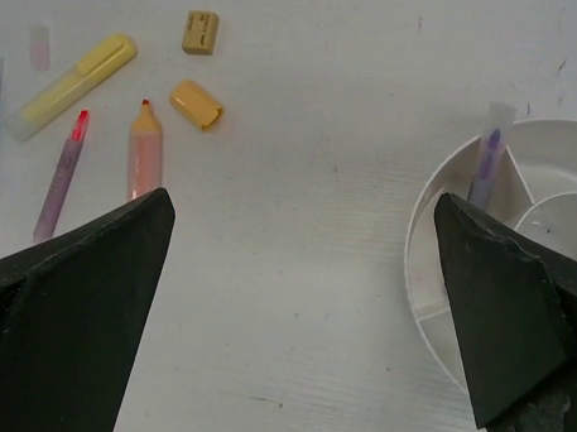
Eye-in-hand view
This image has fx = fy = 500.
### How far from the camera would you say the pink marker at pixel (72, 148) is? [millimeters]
About 378 mm

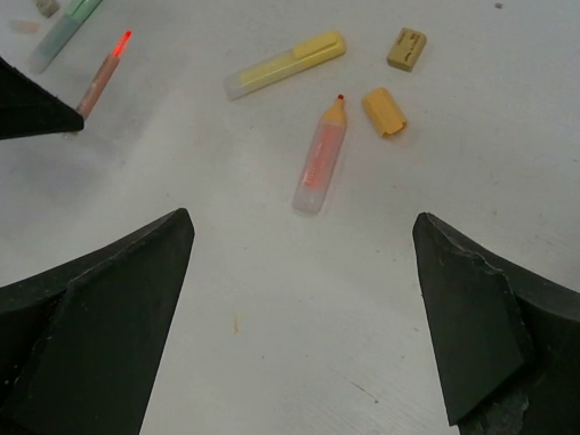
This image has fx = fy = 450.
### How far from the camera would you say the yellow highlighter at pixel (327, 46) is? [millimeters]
About 395 mm

